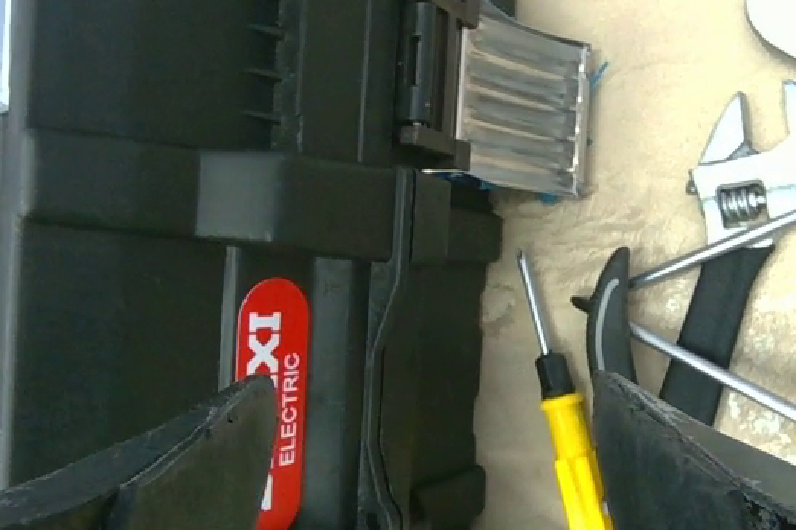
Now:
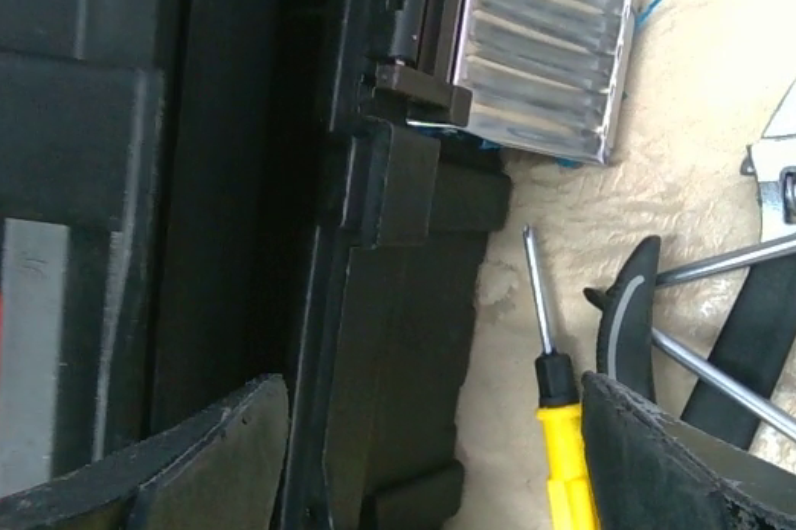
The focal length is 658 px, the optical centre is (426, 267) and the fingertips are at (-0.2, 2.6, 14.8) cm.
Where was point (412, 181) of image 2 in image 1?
[433, 215]
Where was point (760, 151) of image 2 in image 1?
[699, 175]
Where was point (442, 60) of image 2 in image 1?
[448, 121]
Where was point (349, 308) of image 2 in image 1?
[390, 324]
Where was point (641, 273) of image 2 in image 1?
[616, 276]
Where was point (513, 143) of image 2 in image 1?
[504, 184]
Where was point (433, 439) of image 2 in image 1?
[458, 444]
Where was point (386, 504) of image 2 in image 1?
[422, 494]
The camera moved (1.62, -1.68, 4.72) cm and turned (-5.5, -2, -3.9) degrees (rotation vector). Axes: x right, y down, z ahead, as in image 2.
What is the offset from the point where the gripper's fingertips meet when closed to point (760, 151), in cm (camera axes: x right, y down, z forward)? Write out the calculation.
Same point in image 1: (699, 175)
Lens distortion: small
With the camera's turn undone = (699, 175) rotated by (5.5, 2, 3.9) degrees = (739, 128)
Parallax in y = 128 − 151 = -23 px
Pixels from centre = 128 − 267 = -139 px
Depth = (focal length × move down − pixels from centre × move ahead) / parallax = (658 × (-1.68) − (-139) × 4.72) / (-23) = (-1105.44 − (-656.08)) / (-23) = -449.36 / (-23) = 19.5 cm
Right of the camera ≈ 10.1 cm
Down from the camera ≈ -3.5 cm
From the fingertips = (right, down, depth) − fingertips = (10.1, -3.5, 19.5) − (-0.2, 2.6, 14.8) = (10.3, -6.1, 4.7) cm
Would the fingertips close on that exact spot? no
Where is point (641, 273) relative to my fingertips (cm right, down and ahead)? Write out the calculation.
Same point in image 1: (616, 276)
Lens distortion: small
With the camera's turn undone = (616, 276) rotated by (5.5, 2, 3.9) degrees = (643, 226)
Parallax in y = 226 − 273 = -47 px
Pixels from centre = 226 − 267 = -41 px
Depth = (focal length × move down − pixels from centre × move ahead) / parallax = (658 × (-1.68) − (-41) × 4.72) / (-47) = (-1105.44 − (-193.52)) / (-47) = -911.92 / (-47) = 19.4 cm
Right of the camera = (x − centre x) × depth / focal length = (641 − 426) × 19.4 / 658 = 6.3 cm
Down from the camera = (y − centre y) × depth / focal length = (273 − 267) × 19.4 / 658 = 0.2 cm
From the fingertips = (right, down, depth) − fingertips = (6.3, 0.2, 19.4) − (-0.2, 2.6, 14.8) = (6.5, -2.4, 4.6) cm
Would the fingertips close on that exact spot? no
